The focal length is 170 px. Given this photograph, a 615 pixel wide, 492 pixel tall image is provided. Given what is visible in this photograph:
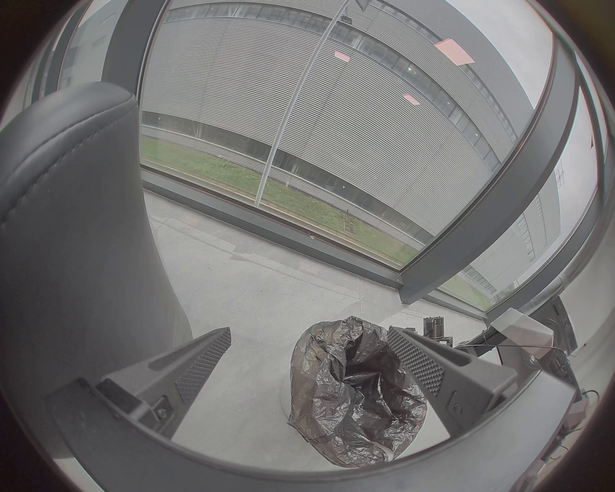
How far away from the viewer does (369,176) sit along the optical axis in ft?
1.649

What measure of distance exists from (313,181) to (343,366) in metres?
0.513

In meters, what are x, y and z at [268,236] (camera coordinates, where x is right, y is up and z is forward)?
(-0.145, 0.039, 0.594)

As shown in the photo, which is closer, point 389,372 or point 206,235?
point 389,372

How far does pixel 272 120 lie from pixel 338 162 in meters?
0.238

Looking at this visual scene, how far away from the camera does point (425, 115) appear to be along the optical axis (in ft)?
1.136

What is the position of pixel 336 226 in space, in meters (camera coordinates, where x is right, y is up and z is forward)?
(0.109, 0.083, 0.641)

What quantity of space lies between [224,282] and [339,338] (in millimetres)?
355

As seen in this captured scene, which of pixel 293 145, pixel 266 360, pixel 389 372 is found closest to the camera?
pixel 389 372

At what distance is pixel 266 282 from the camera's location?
1.613 ft

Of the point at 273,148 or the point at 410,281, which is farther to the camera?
the point at 410,281

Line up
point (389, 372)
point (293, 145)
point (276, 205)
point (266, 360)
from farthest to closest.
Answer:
1. point (276, 205)
2. point (293, 145)
3. point (266, 360)
4. point (389, 372)

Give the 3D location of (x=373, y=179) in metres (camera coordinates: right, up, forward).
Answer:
(0.216, 0.226, 0.508)

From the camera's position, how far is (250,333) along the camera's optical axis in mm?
381

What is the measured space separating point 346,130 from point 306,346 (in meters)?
0.536

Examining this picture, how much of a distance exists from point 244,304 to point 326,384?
32.4cm

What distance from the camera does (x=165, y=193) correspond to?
0.498 meters

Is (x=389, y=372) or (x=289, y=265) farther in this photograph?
(x=289, y=265)

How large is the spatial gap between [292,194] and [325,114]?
28.1 cm

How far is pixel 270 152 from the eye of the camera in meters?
0.481

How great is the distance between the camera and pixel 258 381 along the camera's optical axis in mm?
318

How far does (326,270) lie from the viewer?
2.066 ft

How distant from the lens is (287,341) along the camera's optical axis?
0.409m
